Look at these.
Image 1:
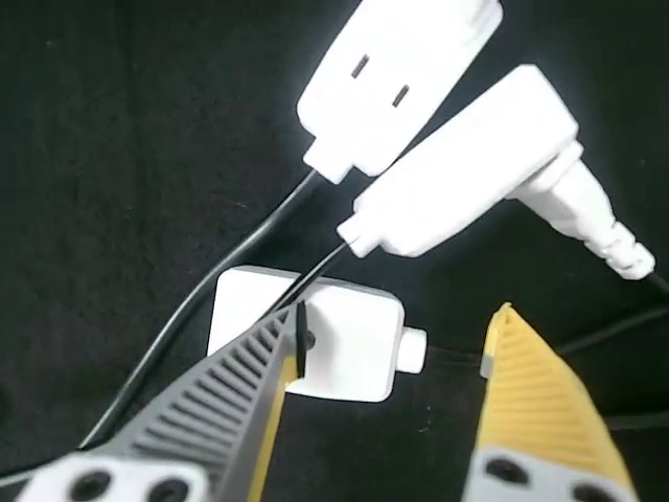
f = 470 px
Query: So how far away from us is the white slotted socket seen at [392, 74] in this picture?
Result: Around 9.7 centimeters.
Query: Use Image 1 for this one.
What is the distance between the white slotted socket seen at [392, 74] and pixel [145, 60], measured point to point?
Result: Looks like 6.2 centimeters.
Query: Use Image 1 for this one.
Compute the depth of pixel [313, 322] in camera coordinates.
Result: 11.9 centimeters from the camera.
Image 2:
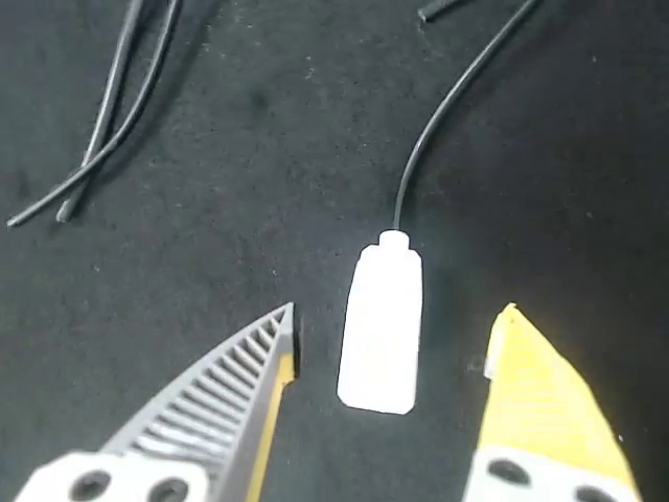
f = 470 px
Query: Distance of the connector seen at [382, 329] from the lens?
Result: The depth is 12.3 centimeters.
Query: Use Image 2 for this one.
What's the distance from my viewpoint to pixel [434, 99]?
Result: Depth: 16.8 centimeters.
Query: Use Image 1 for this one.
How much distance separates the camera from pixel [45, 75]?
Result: Roughly 11.8 centimeters.
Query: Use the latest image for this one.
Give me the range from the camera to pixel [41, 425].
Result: Roughly 20.2 centimeters.
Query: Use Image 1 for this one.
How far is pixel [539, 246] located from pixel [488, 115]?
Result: Straight line: 4.4 centimeters.
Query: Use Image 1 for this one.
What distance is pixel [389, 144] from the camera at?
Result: Roughly 10.0 centimeters from the viewpoint.
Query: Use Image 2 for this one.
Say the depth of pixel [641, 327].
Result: Looks like 15.5 centimeters.
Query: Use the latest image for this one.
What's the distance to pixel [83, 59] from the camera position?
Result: Around 19.8 centimeters.
